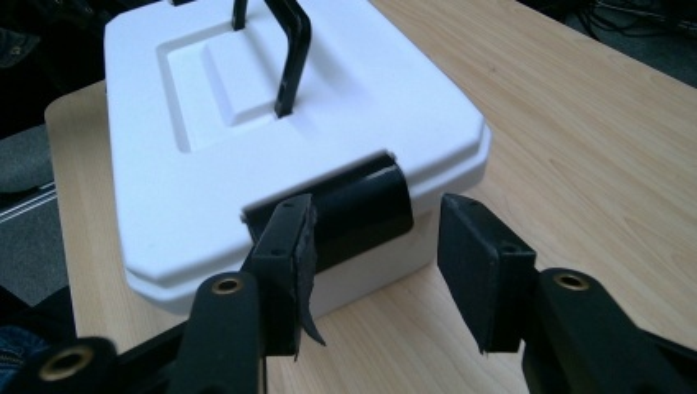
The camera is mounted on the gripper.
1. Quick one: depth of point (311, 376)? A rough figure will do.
24 centimeters.
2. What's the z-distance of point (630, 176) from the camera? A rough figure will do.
31 centimeters.
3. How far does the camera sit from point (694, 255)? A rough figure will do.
26 centimeters.
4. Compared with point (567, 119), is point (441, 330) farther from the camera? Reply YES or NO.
NO.
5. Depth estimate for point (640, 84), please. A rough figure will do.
37 centimeters.
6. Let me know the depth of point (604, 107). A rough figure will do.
35 centimeters.
